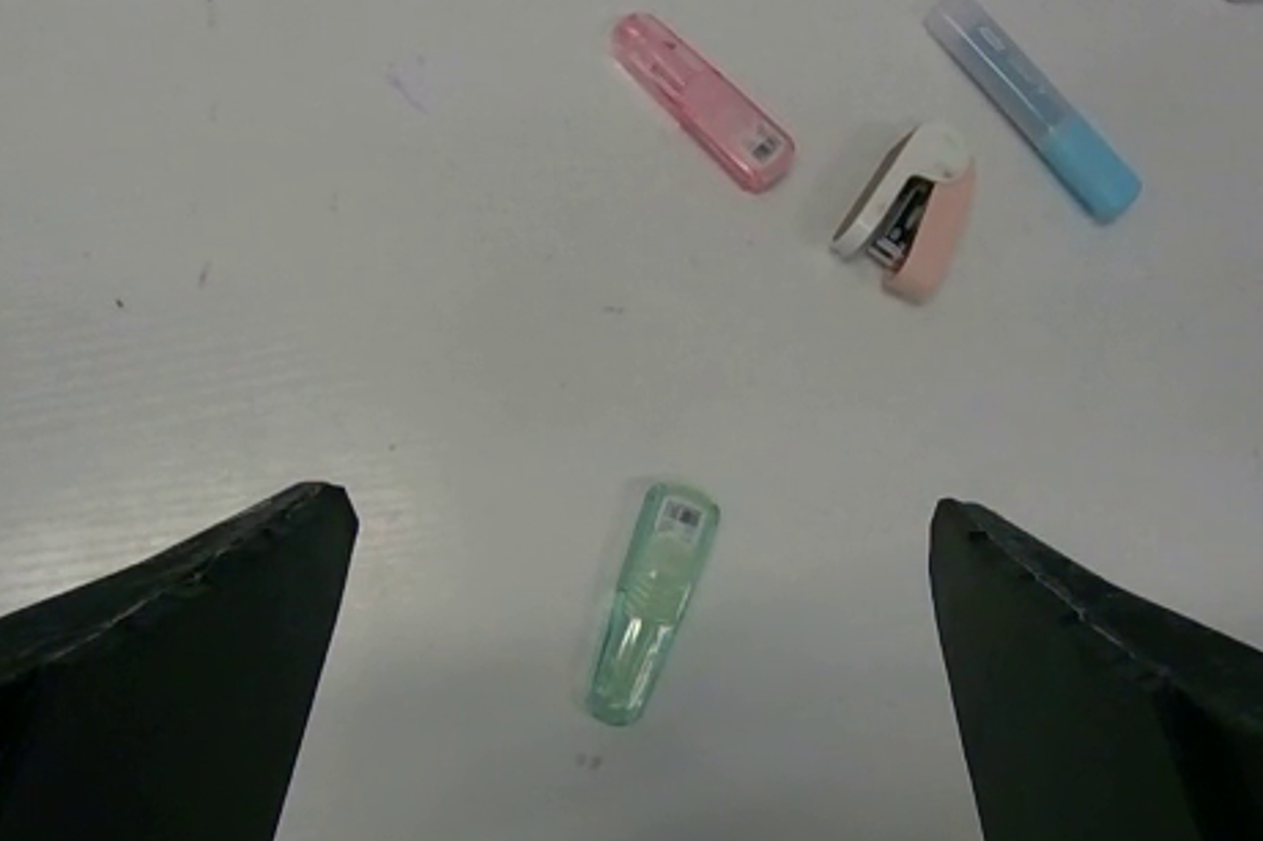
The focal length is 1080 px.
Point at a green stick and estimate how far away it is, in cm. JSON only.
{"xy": [656, 604], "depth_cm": 37.1}
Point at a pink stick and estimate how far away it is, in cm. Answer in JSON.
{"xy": [702, 99], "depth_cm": 41.3}
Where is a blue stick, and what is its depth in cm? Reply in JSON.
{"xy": [1064, 143], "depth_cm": 44.8}
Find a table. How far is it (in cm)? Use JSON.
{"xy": [458, 472], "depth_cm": 37.4}
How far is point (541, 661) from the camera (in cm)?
36.9
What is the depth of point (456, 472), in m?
0.37
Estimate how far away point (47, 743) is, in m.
0.08
